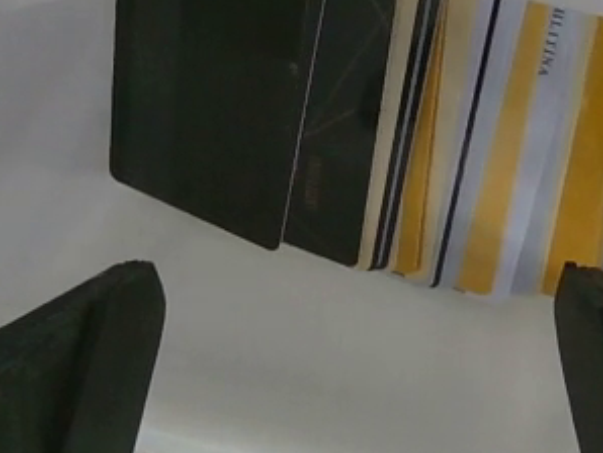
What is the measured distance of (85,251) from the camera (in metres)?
0.204

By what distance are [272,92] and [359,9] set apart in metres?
0.031

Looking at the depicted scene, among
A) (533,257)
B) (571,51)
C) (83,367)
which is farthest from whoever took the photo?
(533,257)

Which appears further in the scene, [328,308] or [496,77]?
[328,308]

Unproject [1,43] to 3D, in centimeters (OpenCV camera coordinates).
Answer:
(-5.5, -3.4, 15.2)

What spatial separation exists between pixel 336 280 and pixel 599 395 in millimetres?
94

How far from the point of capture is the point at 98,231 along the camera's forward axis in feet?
0.686

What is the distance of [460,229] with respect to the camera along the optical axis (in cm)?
19.5

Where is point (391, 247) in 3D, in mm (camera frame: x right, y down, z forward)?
(23, 5, 202)

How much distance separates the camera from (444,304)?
0.208m

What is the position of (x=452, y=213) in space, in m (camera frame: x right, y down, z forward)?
(0.037, -0.003, 0.193)

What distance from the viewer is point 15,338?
110 millimetres

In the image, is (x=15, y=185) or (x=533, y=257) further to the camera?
(x=533, y=257)

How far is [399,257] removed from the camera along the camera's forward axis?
20.3 cm

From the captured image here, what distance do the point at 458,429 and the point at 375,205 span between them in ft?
0.187

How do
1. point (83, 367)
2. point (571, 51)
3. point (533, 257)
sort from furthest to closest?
point (533, 257) > point (571, 51) > point (83, 367)

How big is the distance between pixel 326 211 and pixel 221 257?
0.031 m

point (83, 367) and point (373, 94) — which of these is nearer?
point (83, 367)

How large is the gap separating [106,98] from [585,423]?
0.459 ft

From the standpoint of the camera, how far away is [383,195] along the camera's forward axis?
0.194 meters

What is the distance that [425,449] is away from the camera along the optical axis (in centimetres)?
16.8

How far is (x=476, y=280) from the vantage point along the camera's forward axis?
202mm

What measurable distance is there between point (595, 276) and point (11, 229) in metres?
0.121
